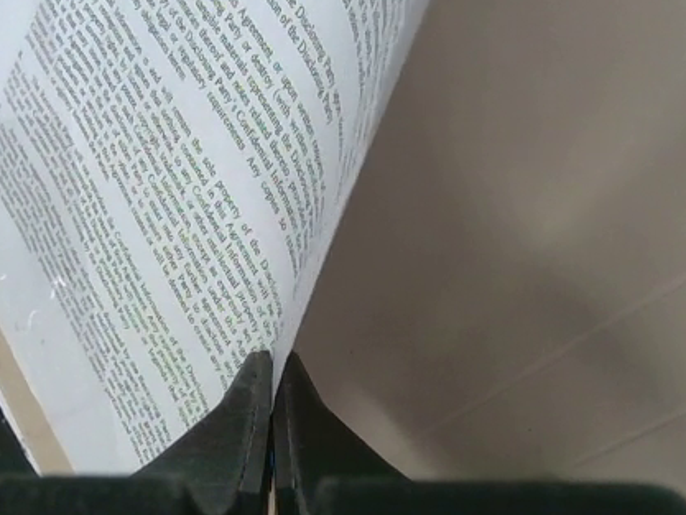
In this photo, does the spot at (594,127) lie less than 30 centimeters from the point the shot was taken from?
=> Yes.
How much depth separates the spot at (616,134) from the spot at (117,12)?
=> 6.9 centimeters.
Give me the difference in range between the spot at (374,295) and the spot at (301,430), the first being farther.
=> 6.2 centimeters.
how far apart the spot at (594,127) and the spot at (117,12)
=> 14.2 centimeters.
